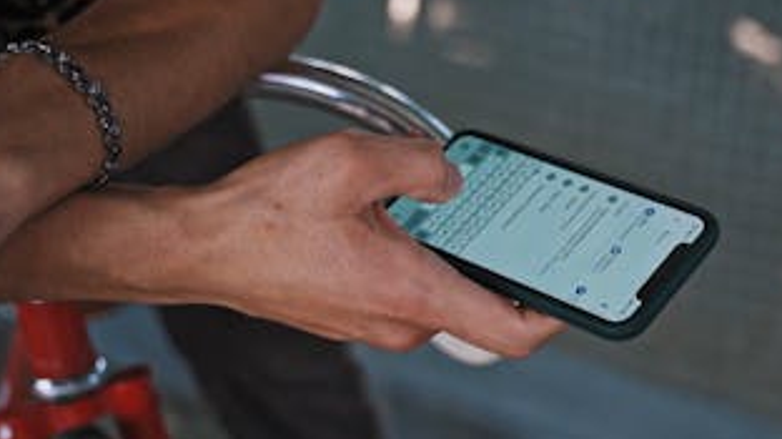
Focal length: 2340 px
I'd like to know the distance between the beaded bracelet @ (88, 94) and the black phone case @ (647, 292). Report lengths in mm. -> 231 millimeters
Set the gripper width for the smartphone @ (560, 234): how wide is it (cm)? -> 6.0 centimeters
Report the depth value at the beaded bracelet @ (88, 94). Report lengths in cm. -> 89.8 centimeters
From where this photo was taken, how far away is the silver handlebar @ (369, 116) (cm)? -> 98.8 centimeters
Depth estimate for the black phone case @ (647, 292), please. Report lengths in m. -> 0.922 meters
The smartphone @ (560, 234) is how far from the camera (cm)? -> 94.3 centimeters
